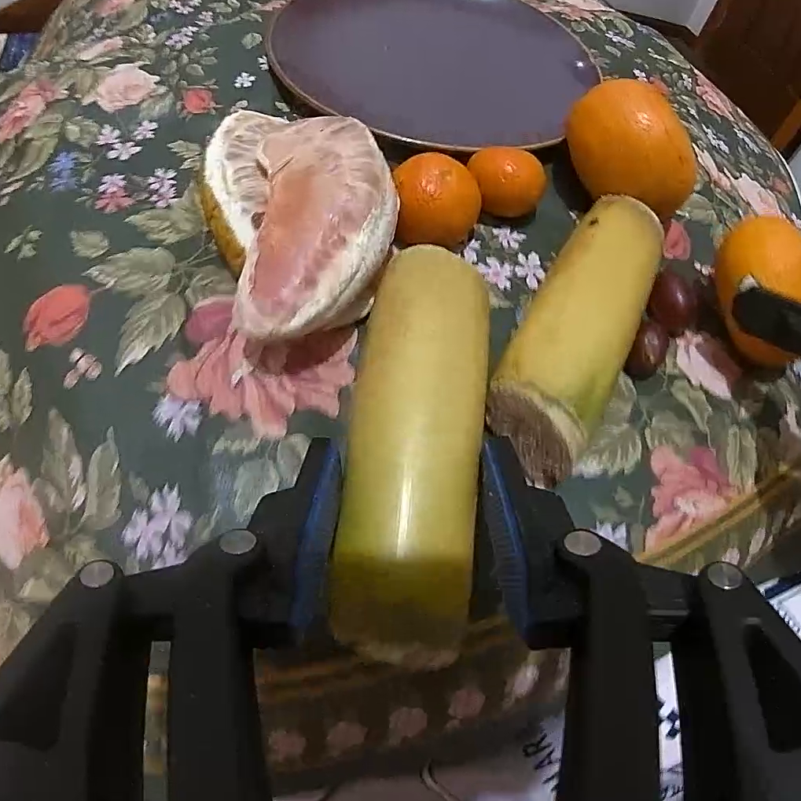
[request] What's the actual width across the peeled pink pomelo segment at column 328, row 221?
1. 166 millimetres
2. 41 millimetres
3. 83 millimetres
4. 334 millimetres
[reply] 2
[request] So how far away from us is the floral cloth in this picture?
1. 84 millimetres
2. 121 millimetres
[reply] 2
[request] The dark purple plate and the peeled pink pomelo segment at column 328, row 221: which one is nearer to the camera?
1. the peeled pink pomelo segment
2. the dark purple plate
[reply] 1
